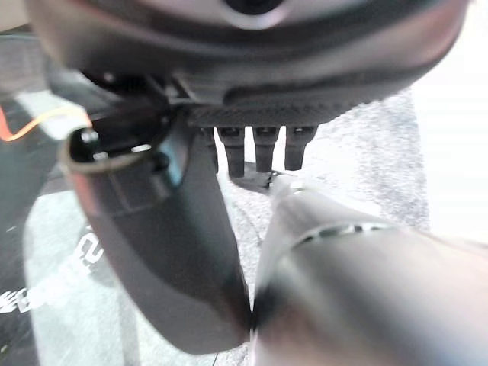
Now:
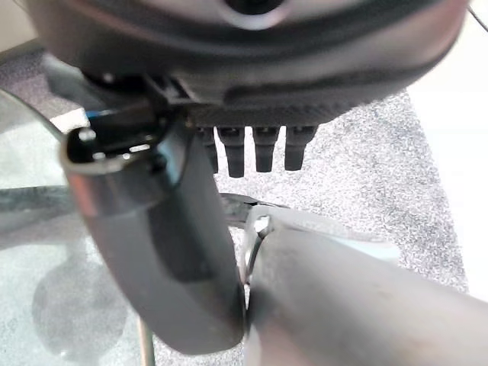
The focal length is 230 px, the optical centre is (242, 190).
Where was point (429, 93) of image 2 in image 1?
[428, 90]
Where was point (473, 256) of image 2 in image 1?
[439, 228]
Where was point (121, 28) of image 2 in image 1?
on the gripper
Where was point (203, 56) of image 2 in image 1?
on the gripper
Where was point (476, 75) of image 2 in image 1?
[471, 78]
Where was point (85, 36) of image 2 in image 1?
on the gripper
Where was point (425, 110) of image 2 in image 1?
[422, 105]
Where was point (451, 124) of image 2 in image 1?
[441, 119]
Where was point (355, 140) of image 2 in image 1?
[361, 126]
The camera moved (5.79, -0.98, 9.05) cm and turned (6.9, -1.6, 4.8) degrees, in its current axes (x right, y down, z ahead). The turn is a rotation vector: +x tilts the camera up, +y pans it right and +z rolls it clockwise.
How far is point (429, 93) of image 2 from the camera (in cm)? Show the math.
Same point in image 1: (428, 90)
Lens distortion: small
Without the rotation = (428, 90) rotated by (-6.9, 1.6, -4.8) degrees = (422, 105)
Parallax in y = 105 - 93 = 12 px
Pixels from centre = 105 - 190 = -85 px
Depth = (focal length × move down - pixels from centre × move ahead) / parallax = (230 × (-0.98) - (-85) × 9.05) / 12 = (-225.4 - (-769.25)) / 12 = 543.85 / 12 = 45.3 cm
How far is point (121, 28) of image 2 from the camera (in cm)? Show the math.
Same point in image 1: it moves with the camera, so can't triangulate
Depth by eye ≈ 4.2 cm
